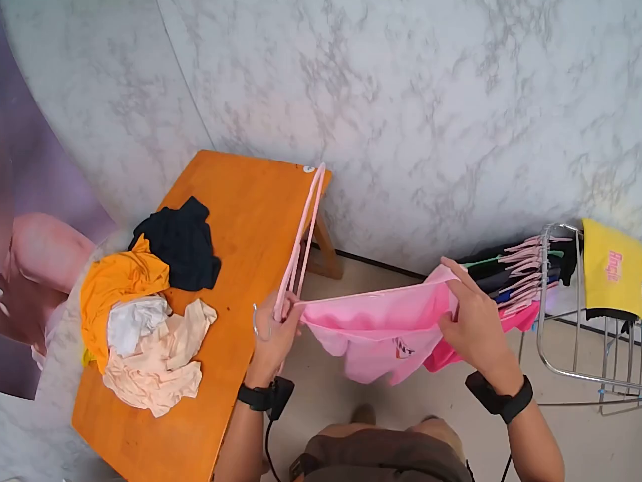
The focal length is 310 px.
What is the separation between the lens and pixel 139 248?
2.852 feet

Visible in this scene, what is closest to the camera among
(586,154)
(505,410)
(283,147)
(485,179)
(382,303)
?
(505,410)

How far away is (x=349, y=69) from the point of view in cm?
71.8

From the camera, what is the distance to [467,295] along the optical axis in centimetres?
32.6

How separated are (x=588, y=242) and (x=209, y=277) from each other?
3.600ft

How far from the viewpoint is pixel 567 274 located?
2.908ft

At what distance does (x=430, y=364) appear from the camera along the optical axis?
1.17 m

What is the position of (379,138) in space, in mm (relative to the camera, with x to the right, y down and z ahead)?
(168, -314, 884)

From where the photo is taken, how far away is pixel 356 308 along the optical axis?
50.4 cm

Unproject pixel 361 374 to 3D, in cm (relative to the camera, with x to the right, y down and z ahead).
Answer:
(10.2, 35.5, 76.0)

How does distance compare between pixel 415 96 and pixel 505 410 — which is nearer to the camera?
pixel 505 410

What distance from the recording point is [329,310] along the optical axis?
50.7cm

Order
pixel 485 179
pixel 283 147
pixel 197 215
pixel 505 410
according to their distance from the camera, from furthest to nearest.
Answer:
pixel 283 147, pixel 197 215, pixel 485 179, pixel 505 410

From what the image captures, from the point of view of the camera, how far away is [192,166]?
106.9 centimetres

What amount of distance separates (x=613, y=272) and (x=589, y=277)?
100 mm

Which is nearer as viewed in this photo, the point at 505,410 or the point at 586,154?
the point at 505,410

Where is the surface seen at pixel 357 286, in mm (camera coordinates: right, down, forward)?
(193, 244, 1635)

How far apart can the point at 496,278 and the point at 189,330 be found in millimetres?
863

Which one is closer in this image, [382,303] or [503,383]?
[503,383]

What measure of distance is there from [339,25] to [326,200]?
0.78 meters

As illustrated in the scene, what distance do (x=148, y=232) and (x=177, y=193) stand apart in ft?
0.62

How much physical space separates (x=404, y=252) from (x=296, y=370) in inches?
31.25

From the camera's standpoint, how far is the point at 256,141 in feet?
3.65
